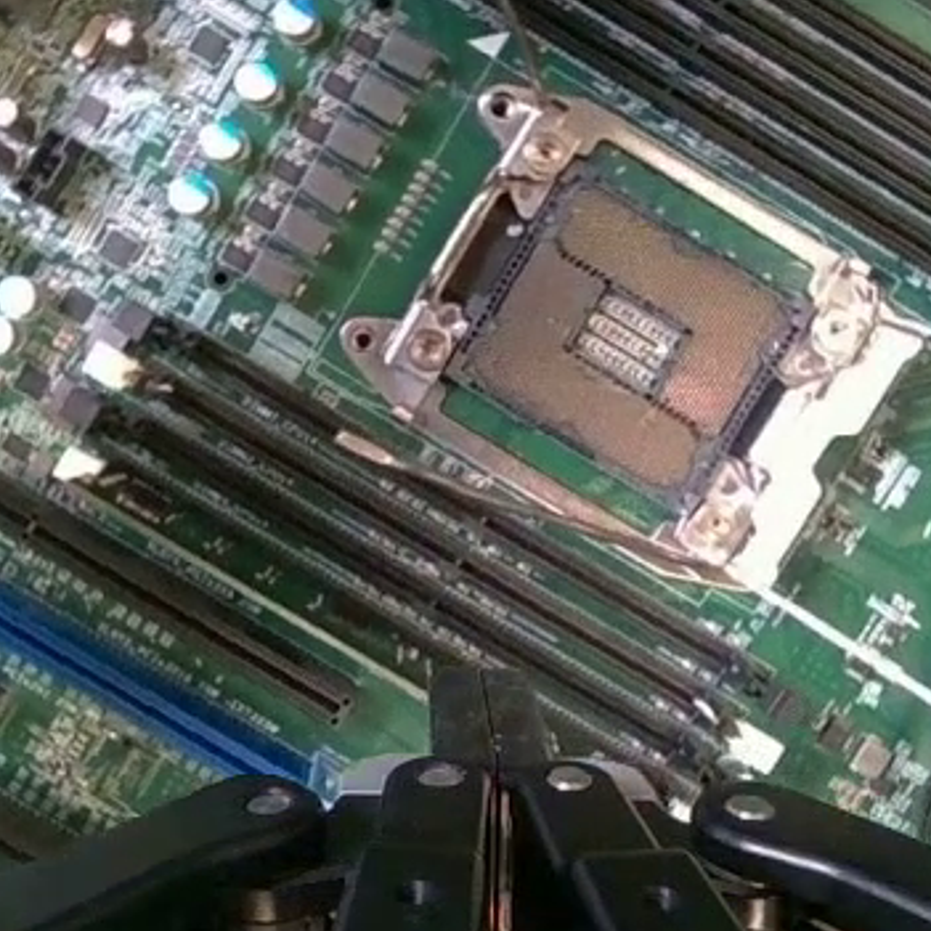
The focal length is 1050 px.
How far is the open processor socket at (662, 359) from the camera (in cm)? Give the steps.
Actual size ≈ 8.5 cm
Edge pixels: (455, 235), (821, 455)
Apparent size = √((821 − 455)² + (455 − 235)²) = 427 px
Distance = focal length × actual size ÷ apparent size = 1050 × 8.5 ÷ 427 = 20.9 cm
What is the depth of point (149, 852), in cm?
9.3
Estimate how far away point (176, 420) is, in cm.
21.7
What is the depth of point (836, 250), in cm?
21.6
